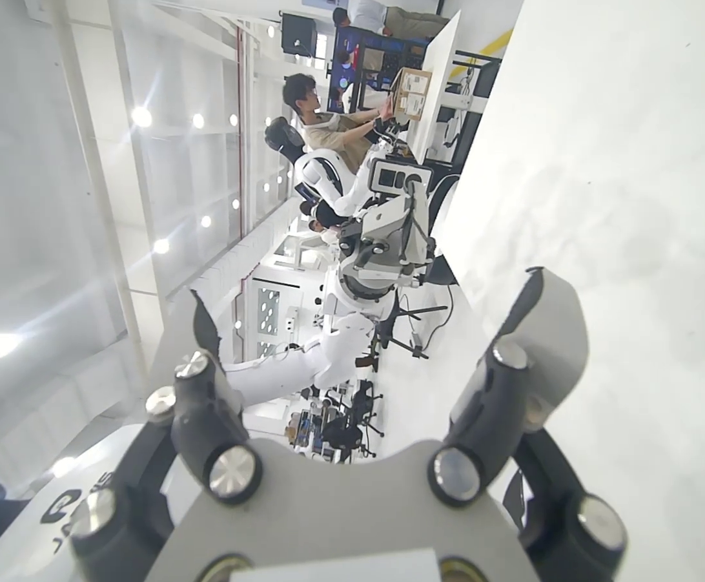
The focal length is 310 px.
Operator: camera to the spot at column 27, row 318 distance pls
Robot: roughly 305.6 cm
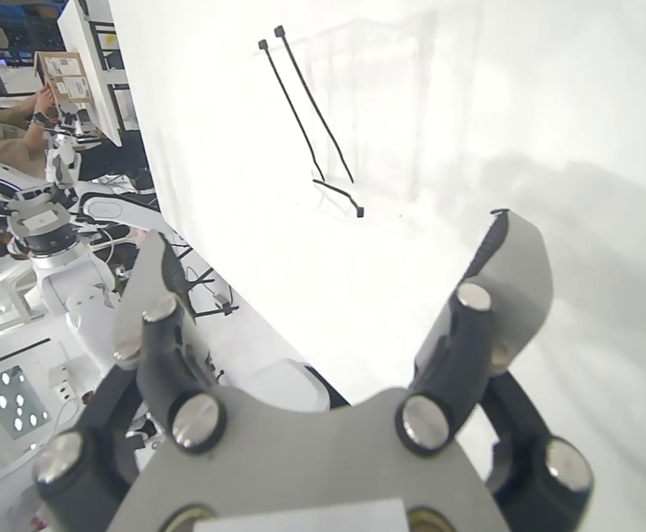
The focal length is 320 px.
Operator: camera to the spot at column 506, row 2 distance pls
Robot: roughly 10.1 cm
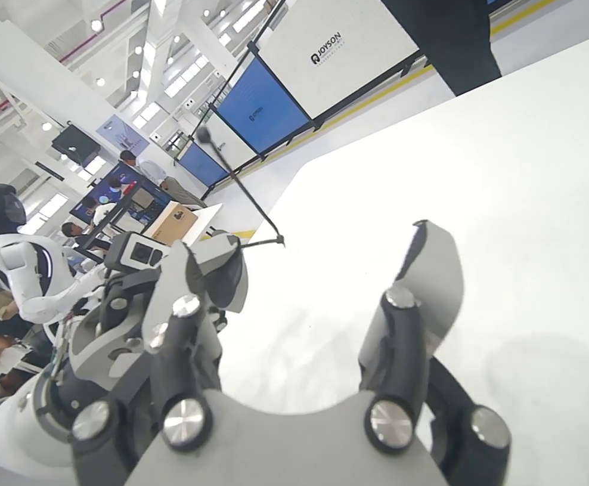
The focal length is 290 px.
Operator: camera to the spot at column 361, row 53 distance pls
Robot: roughly 219.2 cm
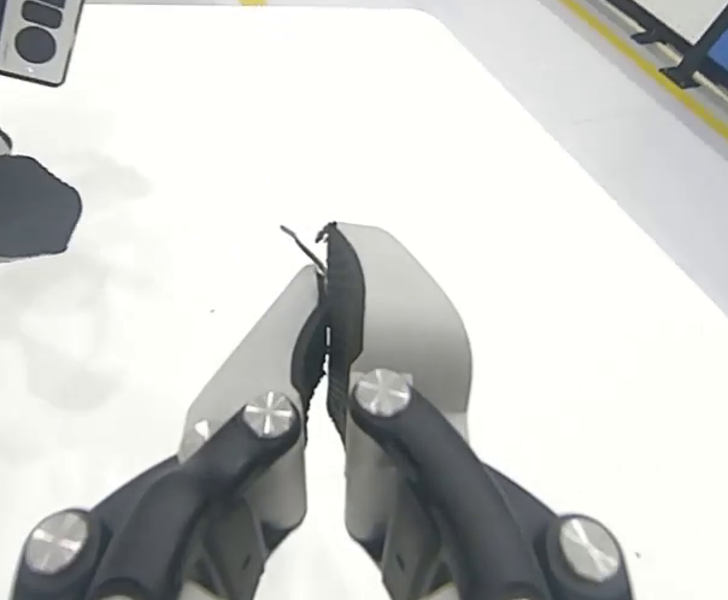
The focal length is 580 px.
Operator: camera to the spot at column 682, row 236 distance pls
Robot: roughly 159.3 cm
